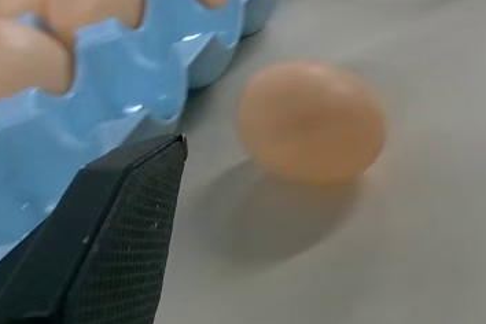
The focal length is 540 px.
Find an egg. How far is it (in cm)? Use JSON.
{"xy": [312, 125], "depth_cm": 16.7}
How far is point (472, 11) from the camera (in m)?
0.245
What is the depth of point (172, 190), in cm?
9.6
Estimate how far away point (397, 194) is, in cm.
16.9
